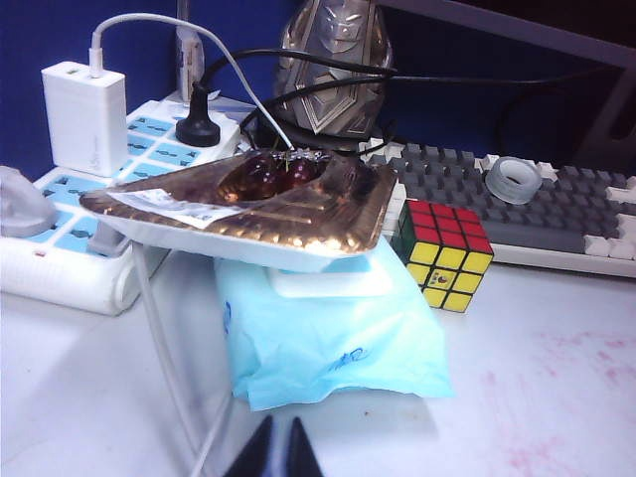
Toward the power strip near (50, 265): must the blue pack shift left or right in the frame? Left
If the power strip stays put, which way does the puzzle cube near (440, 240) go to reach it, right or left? Left
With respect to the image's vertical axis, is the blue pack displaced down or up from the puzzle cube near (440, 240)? Down
